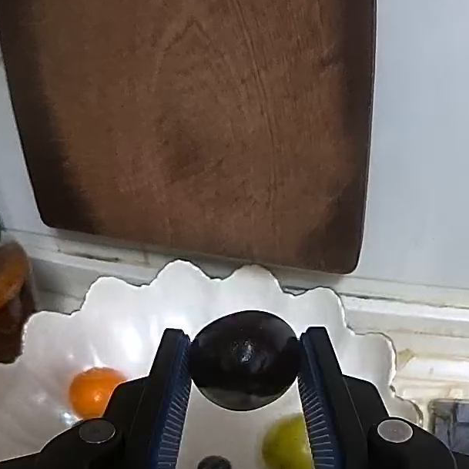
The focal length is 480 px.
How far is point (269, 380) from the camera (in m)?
0.109
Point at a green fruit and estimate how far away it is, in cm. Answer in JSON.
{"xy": [286, 450], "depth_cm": 25.6}
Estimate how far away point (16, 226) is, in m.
0.458
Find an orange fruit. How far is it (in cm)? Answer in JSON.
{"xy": [93, 390], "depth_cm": 30.5}
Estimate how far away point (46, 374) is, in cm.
32.0
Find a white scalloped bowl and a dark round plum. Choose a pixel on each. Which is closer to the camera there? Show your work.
White scalloped bowl: pixel (38, 377), depth ≈ 31.5 cm
Dark round plum: pixel (243, 370), depth ≈ 10.8 cm
Compare the depths: 10.8 < 31.5
Closer: dark round plum
